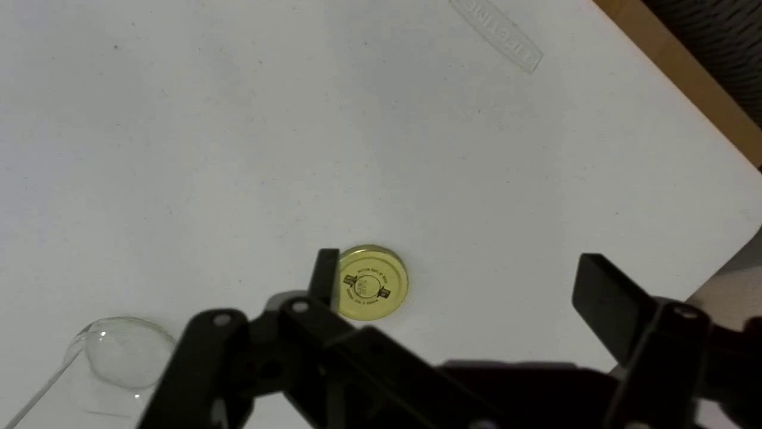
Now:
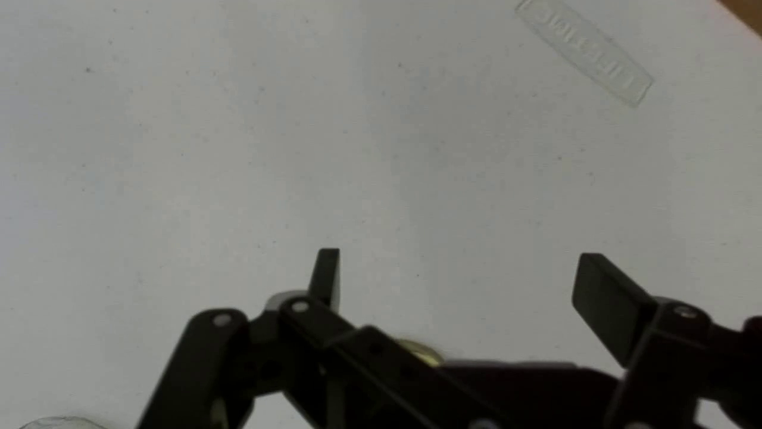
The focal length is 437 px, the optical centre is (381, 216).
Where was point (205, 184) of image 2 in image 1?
[219, 136]
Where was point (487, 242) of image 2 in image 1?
[430, 172]
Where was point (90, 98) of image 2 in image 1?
[119, 69]
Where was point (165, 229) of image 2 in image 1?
[190, 172]
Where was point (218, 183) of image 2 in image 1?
[229, 136]
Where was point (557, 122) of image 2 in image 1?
[478, 85]
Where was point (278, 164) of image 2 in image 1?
[276, 120]
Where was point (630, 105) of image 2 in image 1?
[527, 72]
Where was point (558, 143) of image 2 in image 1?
[479, 100]
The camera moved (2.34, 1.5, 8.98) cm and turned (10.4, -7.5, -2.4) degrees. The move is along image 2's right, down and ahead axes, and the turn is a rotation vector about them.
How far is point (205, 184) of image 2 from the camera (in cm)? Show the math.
In image 1: (219, 136)
Lens distortion: small
With the camera's turn undone = (219, 136) rotated by (-10.4, 7.5, 2.4) degrees = (285, 213)
Parallax in x = 285 - 205 = 80 px
Pixels from centre = 285 - 381 = -96 px
Depth = (focal length × move right - pixels from centre × move ahead) / parallax = (437 × 2.34 - (-96) × 8.98) / 80 = (1022.58 - (-862.08)) / 80 = 1884.66 / 80 = 23.6 cm
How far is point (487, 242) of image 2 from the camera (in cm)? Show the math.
In image 1: (430, 172)
Lens distortion: small
With the camera's turn undone = (430, 172) rotated by (-10.4, 7.5, 2.4) degrees = (489, 255)
Parallax in y = 255 - 242 = 13 px
Pixels from centre = 255 - 216 = 39 px
Depth = (focal length × move down - pixels from centre × move ahead) / parallax = (437 × 1.5 - 39 × 8.98) / 13 = (655.5 - 350.22) / 13 = 305.28 / 13 = 23.5 cm
